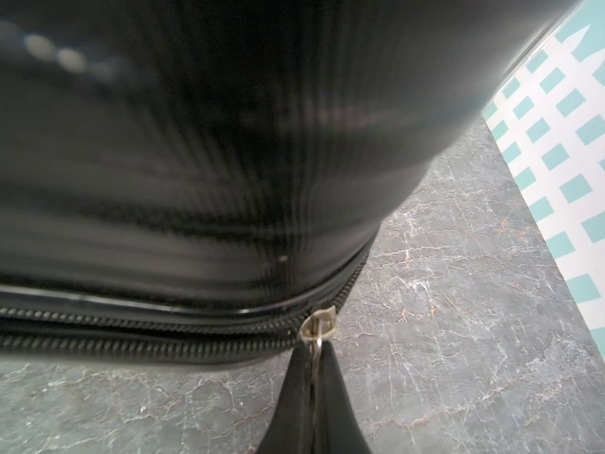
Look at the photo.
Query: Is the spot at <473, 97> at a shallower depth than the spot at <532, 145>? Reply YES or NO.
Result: YES.
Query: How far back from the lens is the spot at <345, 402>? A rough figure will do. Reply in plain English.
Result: 70 millimetres.
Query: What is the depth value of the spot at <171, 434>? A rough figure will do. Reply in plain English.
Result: It's about 144 millimetres away.
